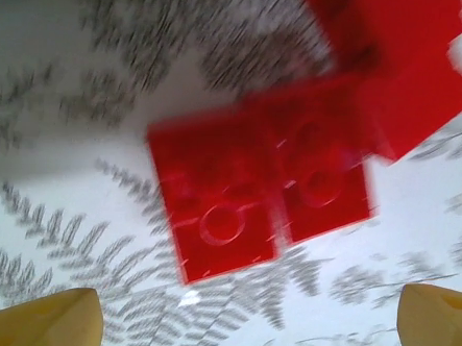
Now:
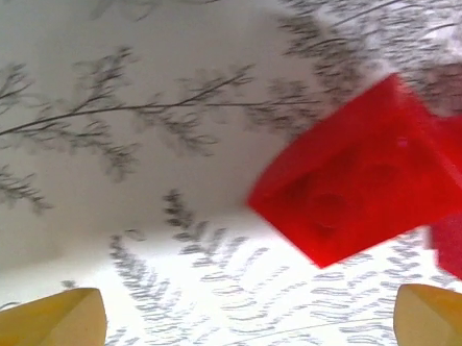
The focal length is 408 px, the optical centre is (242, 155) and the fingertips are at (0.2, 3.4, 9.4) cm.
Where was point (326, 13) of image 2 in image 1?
[124, 6]
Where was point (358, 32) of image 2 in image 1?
[159, 20]
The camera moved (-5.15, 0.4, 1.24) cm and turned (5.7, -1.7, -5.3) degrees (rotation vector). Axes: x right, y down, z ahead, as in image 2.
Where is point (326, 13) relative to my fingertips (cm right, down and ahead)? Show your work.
Same point in image 1: (124, 6)
Lens distortion: small
With the camera's turn undone = (124, 6) rotated by (-5.7, 1.7, 5.3) degrees = (152, 42)
Disparity in x = 152 - 326 = -174 px
Pixels from centre = 152 - 242 = -90 px
Depth = (focal length · move right - pixels from centre · move ahead) / disparity = (408 · (-5.15) - (-90) · 1.24) / (-174) = (-2101.2 - (-111.6)) / (-174) = -1989.6 / (-174) = 11.4 cm
Right of the camera = (x - centre x) · depth / focal length = (326 - 242) · 11.4 / 408 = 2.3 cm
Down from the camera = (y - centre y) · depth / focal length = (13 - 155) · 11.4 / 408 = -4.0 cm
Offset = (right, down, depth) - fingertips = (2.3, -4.0, 11.4) - (0.2, 3.4, 9.4) = (2.1, -7.4, 2.0) cm
Between the fingers? no
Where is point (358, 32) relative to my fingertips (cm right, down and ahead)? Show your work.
Same point in image 1: (159, 20)
Lens distortion: small
With the camera's turn undone = (159, 20) rotated by (-5.7, 1.7, 5.3) degrees = (184, 58)
Disparity in x = 184 - 358 = -174 px
Pixels from centre = 184 - 242 = -58 px
Depth = (focal length · move right - pixels from centre · move ahead) / disparity = (408 · (-5.15) - (-58) · 1.24) / (-174) = (-2101.2 - (-71.92)) / (-174) = -2029.28 / (-174) = 11.7 cm
Right of the camera = (x - centre x) · depth / focal length = (358 - 242) · 11.7 / 408 = 3.3 cm
Down from the camera = (y - centre y) · depth / focal length = (32 - 155) · 11.7 / 408 = -3.5 cm
Offset = (right, down, depth) - fingertips = (3.3, -3.5, 11.7) - (0.2, 3.4, 9.4) = (3.1, -6.9, 2.3) cm
Between the fingers? no
